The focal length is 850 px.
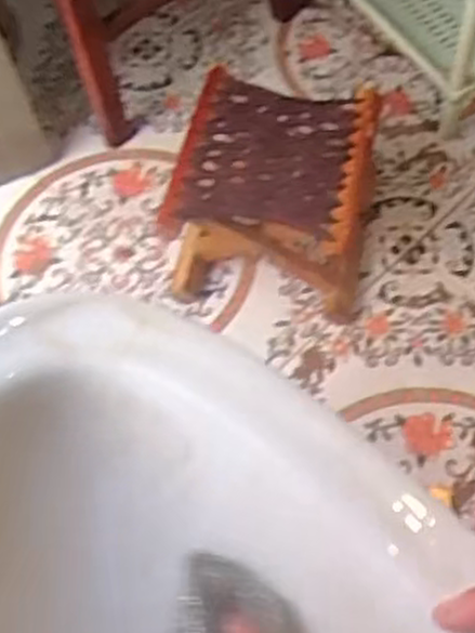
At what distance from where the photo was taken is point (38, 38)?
1436 millimetres

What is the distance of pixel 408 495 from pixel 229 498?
8.6 cm

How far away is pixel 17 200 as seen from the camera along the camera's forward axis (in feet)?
4.22

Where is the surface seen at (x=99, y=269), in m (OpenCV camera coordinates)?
(-0.196, -0.067, 1.233)

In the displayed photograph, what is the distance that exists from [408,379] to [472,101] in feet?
1.62

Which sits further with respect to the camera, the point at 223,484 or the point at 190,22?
the point at 190,22

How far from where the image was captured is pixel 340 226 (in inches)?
40.24

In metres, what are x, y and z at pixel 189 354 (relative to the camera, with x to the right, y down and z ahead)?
(-0.021, 0.017, 0.394)

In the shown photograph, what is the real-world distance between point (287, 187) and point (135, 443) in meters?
0.71

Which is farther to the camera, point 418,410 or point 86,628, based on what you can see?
point 418,410

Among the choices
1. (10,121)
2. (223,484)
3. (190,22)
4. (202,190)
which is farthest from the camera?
(190,22)

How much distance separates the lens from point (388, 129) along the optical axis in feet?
4.31

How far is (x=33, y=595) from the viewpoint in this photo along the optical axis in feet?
1.32

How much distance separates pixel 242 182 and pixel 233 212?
0.04 m

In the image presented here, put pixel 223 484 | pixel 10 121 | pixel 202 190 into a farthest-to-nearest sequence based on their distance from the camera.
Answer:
pixel 10 121 → pixel 202 190 → pixel 223 484

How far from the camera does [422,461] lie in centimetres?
106.2

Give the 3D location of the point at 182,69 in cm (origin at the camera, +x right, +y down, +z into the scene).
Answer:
(-8.9, -40.4, 139.1)

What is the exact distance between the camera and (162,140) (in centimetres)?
132.4

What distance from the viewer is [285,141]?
1092mm

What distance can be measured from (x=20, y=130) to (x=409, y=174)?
57.7cm

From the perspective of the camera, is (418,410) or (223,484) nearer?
(223,484)

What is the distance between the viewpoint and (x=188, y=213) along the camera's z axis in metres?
1.06

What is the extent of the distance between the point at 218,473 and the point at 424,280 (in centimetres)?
85.3
